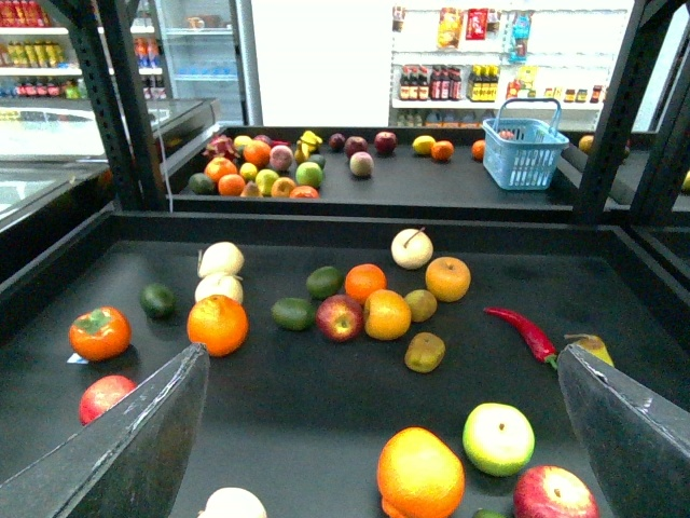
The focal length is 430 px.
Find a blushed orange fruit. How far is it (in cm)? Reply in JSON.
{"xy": [421, 474], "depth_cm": 45.6}
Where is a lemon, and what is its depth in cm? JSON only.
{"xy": [423, 145], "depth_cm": 201.1}
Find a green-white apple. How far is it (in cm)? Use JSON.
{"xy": [497, 434], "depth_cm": 51.5}
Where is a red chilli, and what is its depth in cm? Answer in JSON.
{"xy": [533, 335], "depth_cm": 73.9}
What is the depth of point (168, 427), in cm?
8.0
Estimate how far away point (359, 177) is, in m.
1.697
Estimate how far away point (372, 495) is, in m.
0.513
